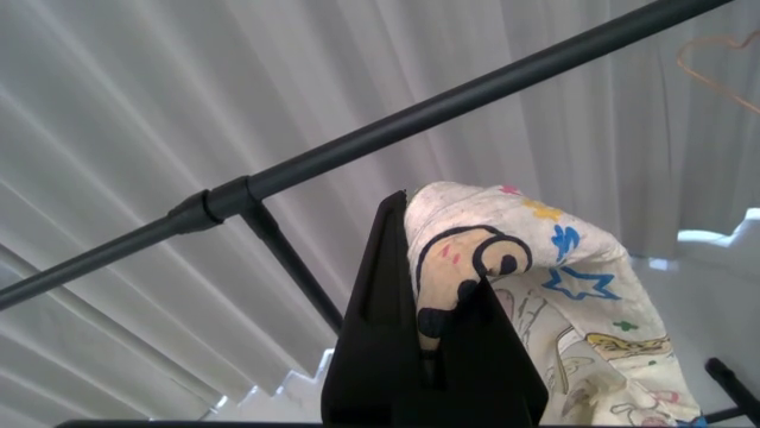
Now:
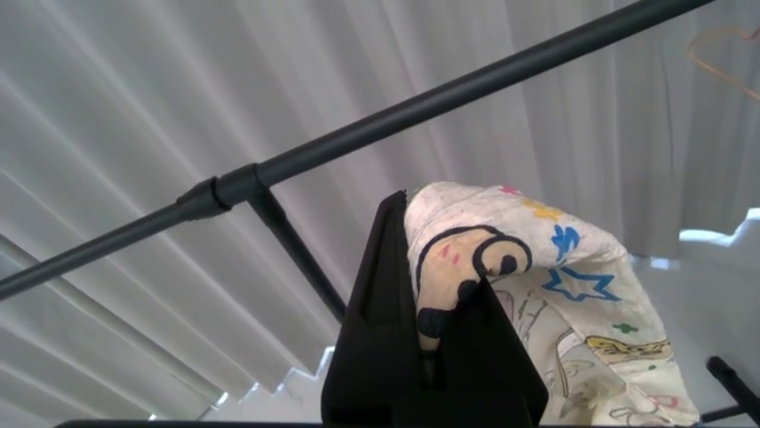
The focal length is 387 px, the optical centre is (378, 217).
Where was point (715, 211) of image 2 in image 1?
[714, 211]
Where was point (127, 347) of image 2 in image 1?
[127, 353]
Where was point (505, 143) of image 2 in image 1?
[503, 146]
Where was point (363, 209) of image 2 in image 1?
[362, 213]
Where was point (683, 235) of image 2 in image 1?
[681, 236]
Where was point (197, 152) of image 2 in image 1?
[195, 158]
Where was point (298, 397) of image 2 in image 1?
[298, 400]
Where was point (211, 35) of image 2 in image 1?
[208, 41]
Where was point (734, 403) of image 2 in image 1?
[733, 405]
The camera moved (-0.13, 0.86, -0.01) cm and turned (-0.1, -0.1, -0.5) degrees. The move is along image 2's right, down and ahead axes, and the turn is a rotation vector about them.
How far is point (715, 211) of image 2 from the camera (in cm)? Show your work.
Same point in image 1: (714, 211)
Lens distortion: small
Without the rotation = (714, 211) rotated by (0.1, 0.1, 0.5) degrees = (715, 213)
Disparity in y = 213 − 211 = 2 px, too small to triangulate
Depth by eye ≈ 125.4 cm
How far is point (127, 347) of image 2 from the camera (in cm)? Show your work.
Same point in image 1: (127, 353)
Lens distortion: small
Without the rotation = (127, 353) rotated by (0.1, 0.1, 0.5) degrees = (127, 350)
Disparity in y = 350 − 347 = 3 px, too small to triangulate
Depth by eye ≈ 136.1 cm
